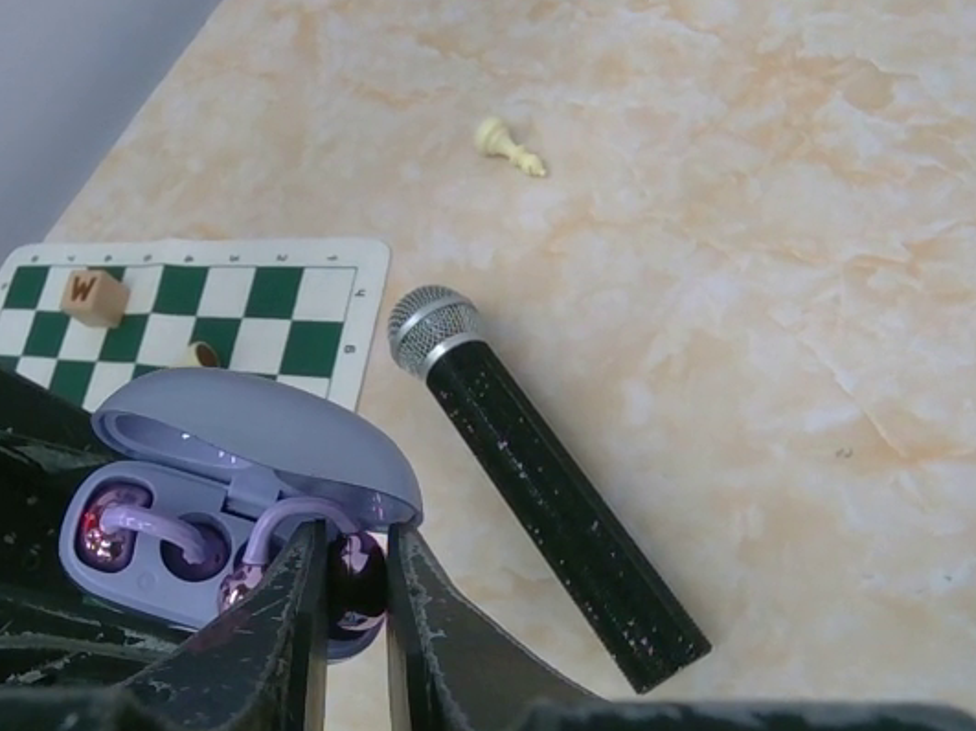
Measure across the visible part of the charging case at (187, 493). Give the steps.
True span ≈ 5.9 cm
Edge pixels: (61, 554), (354, 413)
Span in the image = √((354 − 61)² + (554 − 413)²) = 325 px
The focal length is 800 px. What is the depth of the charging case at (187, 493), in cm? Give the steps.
Depth = focal length × true span ÷ span in the image = 800 × 5.9 ÷ 325 = 14.5 cm
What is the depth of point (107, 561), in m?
0.144
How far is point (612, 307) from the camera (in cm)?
42.7
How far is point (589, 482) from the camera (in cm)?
38.0
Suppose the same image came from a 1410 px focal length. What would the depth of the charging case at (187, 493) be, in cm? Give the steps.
Depth = focal length × true span ÷ span in the image = 1410 × 5.9 ÷ 325 = 25.6 cm
